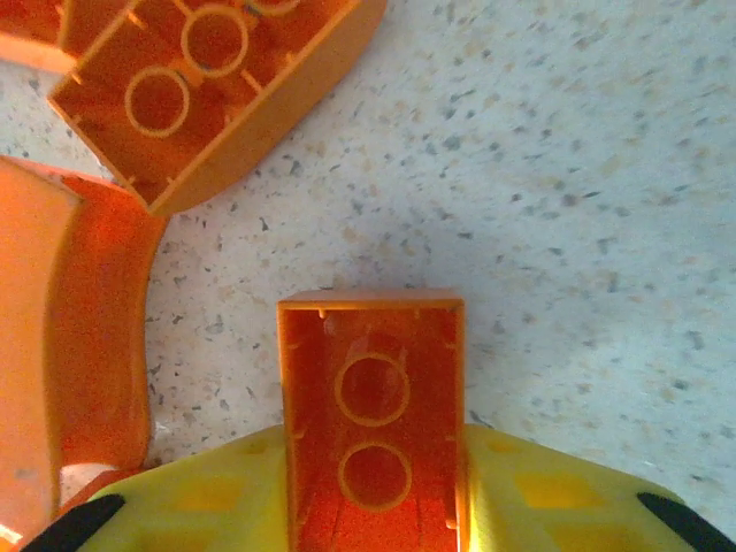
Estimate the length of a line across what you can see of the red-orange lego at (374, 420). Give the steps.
Physical span ~ 3.2 cm
Edge pixels: (285, 422), (462, 420)
Apparent span = sqrt((462 - 285)**2 + (422 - 420)**2) = 177 px
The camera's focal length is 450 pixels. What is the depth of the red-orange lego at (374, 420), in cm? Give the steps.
Depth = focal length * physical span / apparent span = 450 * 3.2 / 177 = 8.1 cm
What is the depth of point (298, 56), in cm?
8.1
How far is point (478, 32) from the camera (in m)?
0.100
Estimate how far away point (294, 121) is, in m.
0.099
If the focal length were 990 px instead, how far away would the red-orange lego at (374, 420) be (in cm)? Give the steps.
Depth = focal length * physical span / apparent span = 990 * 3.2 / 177 = 17.9 cm
